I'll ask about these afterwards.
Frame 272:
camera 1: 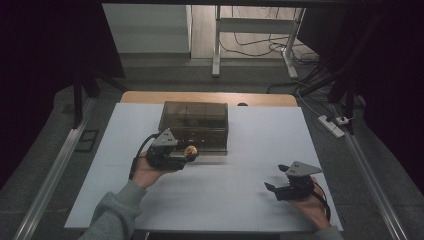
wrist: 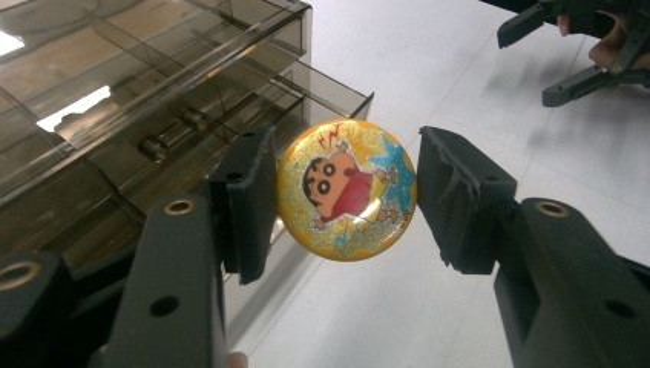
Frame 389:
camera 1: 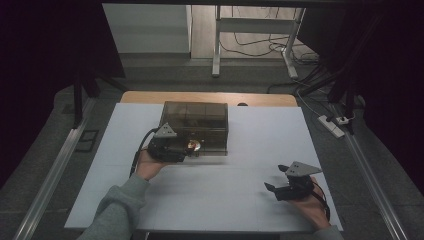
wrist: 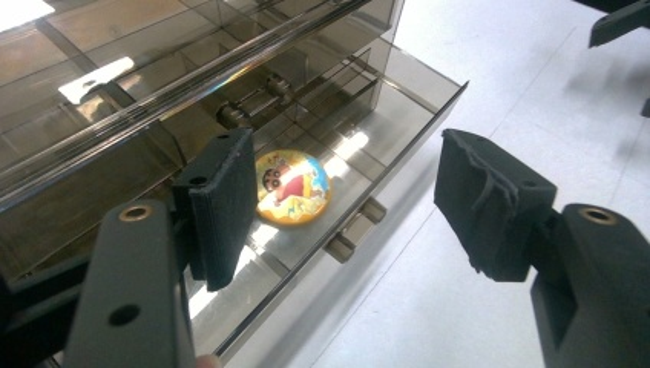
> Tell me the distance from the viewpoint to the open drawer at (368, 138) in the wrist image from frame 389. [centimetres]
24.6 cm.
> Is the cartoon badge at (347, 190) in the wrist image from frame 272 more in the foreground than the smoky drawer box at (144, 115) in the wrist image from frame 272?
yes
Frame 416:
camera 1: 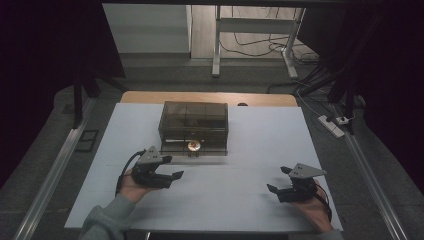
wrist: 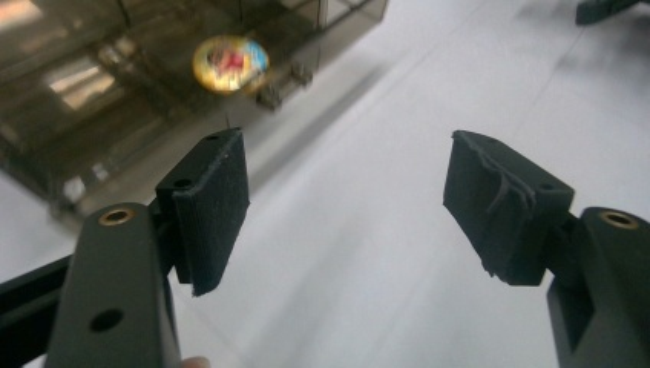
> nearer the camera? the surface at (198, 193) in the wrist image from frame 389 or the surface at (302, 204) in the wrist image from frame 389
The surface at (198, 193) in the wrist image from frame 389, I think.
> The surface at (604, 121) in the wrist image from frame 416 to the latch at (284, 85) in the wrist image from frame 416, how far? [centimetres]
approx 25.1 cm
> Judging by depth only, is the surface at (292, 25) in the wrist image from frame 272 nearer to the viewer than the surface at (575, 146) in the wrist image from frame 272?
yes
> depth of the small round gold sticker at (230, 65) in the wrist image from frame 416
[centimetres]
Close to 19.0 cm.
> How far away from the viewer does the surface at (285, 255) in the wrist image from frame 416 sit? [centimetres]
Around 17.6 cm.
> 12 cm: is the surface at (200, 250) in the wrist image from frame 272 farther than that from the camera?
no
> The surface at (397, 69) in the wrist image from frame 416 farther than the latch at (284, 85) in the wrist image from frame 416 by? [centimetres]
The surface at (397, 69) in the wrist image from frame 416 sits 9.0 cm further back.
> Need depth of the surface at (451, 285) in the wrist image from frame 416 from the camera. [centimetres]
Looks like 17.4 cm.
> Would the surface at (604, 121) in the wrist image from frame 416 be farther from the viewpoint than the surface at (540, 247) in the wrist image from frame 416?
yes
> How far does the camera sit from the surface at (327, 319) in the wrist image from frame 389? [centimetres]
The depth is 17.5 cm.
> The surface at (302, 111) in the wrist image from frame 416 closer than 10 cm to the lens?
no
